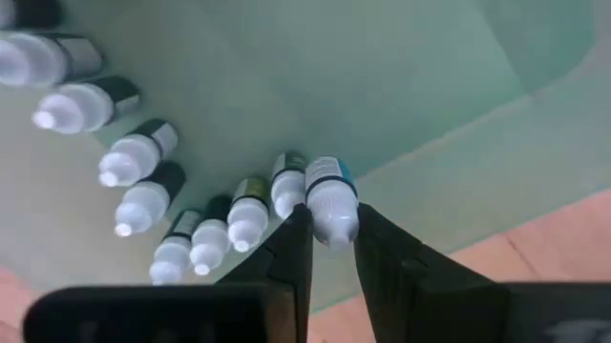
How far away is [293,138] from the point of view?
0.523ft

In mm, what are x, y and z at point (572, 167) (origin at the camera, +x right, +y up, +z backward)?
(144, 3, -169)

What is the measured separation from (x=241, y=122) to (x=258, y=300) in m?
0.128

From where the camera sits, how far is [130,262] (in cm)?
18.7

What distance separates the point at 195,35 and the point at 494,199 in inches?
6.95

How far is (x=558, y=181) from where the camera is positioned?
0.173 m

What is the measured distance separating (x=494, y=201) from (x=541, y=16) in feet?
0.308

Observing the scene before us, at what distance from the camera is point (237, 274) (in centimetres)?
6.2

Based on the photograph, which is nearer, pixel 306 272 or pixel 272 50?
pixel 306 272

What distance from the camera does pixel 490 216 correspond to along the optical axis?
7.12 inches

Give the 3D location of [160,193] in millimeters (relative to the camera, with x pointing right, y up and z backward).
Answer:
(-64, -10, -138)

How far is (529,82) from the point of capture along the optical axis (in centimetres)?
15.1

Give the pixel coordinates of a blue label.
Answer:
[345, 171]

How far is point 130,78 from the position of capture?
0.479 ft

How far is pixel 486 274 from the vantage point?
198mm

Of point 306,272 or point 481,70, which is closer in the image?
point 306,272

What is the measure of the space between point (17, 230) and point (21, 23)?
0.122 meters

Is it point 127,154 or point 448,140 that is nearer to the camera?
point 127,154
